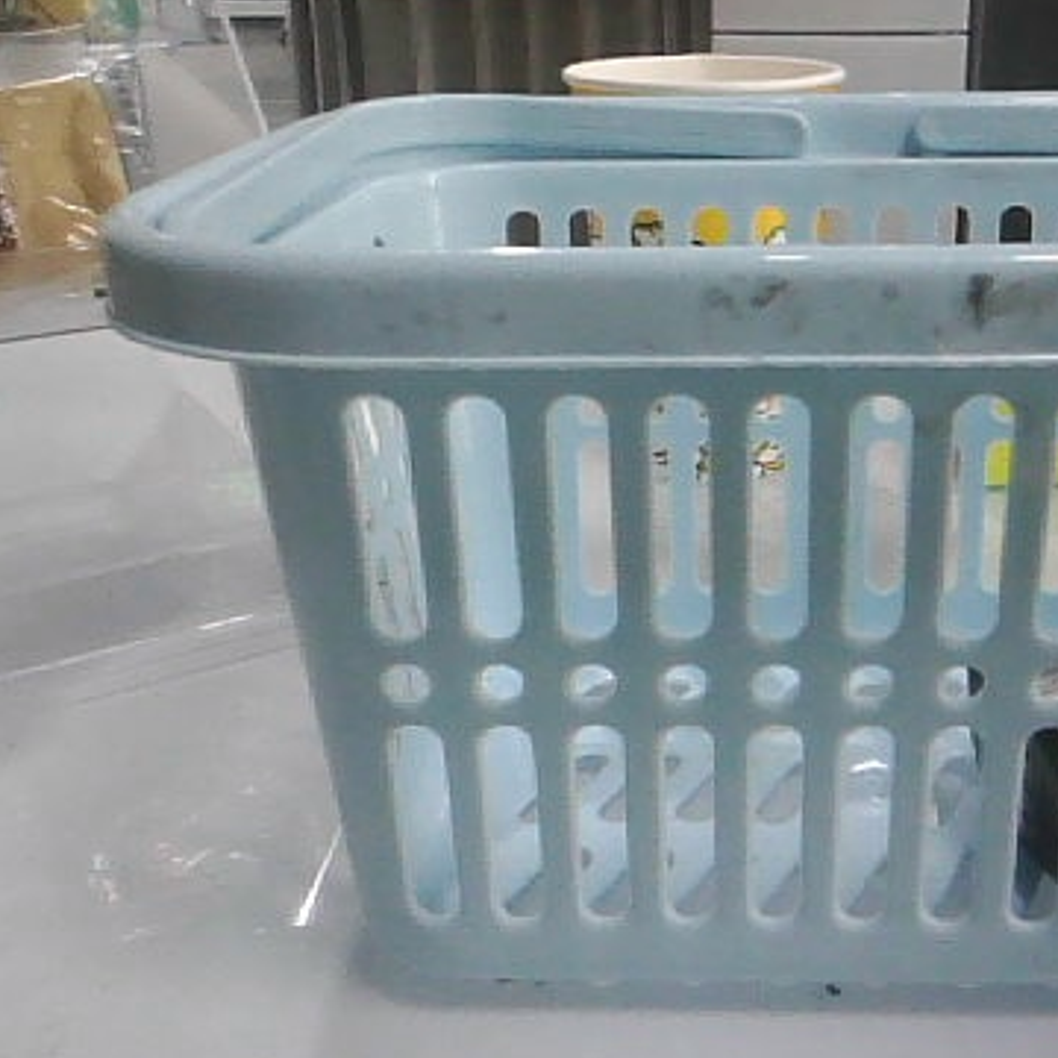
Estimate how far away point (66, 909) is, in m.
0.375
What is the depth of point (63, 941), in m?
0.363
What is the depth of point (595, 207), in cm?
44.7
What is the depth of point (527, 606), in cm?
29.0
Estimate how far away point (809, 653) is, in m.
0.293
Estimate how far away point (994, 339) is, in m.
0.242
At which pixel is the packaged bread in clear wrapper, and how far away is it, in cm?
(10, 189), 53.4 cm
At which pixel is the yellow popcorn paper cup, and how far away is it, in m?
(695, 74), 0.681 m
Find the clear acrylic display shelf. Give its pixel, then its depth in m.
(24, 480), 0.665 m
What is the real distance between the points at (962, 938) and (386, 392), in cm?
17.3
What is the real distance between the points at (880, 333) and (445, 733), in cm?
12.8
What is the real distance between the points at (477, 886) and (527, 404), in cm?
11.6
